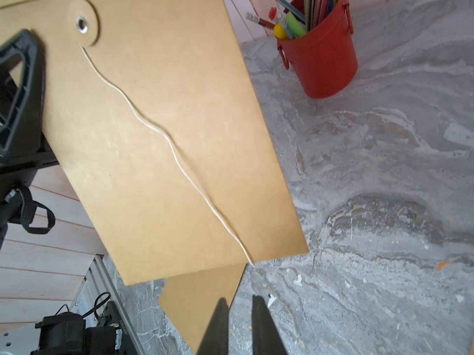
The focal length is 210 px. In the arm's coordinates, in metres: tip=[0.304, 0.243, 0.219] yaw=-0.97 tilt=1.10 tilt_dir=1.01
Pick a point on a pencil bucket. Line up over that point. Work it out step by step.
Pencil bucket: pixel (321, 56)
Where the gripper would land: (354, 312)
Gap right in the picture ≈ 0.040 m (measured in the arm's xy plane; from this camera angle, the point appears left of the landing spot)
Gap up in the picture ≈ 0.304 m
Picture right, in the arm's axes = (cos(yaw), sin(yaw)) = (cos(-0.97), sin(-0.97)) = (0.565, -0.825)
Picture up, in the arm's axes = (-sin(yaw), cos(yaw)) = (0.825, 0.565)
Move = gap right × picture right + gap up × picture up = 0.040 × (0.565, -0.825) + 0.304 × (0.825, 0.565) = (0.273, 0.139) m
Goal = tip + move = (0.304, 0.243) + (0.273, 0.139) = (0.577, 0.382) m
Distance to move = √(0.273² + 0.139²) = 0.306 m
Lined up already (within 0.02 m)? 0.306 ≥ 0.02, so no
